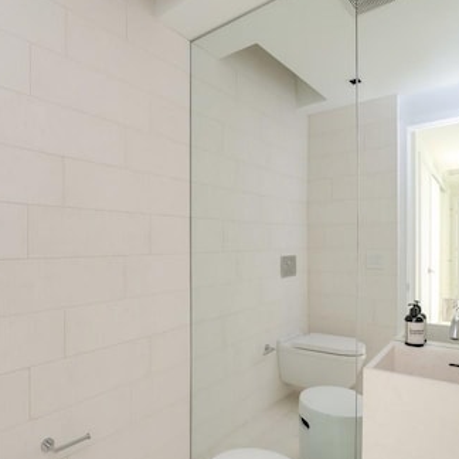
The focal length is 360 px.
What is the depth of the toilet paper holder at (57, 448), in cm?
145.1
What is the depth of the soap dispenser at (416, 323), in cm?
146.3
